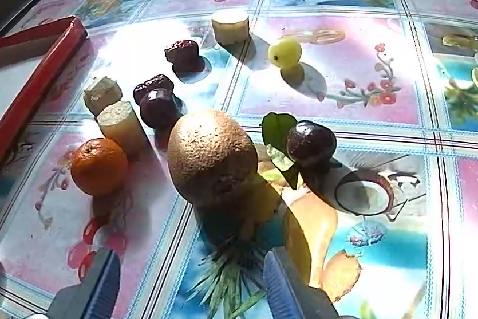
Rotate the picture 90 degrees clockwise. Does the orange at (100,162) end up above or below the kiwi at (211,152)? Above.
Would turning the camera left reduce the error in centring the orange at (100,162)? Yes.
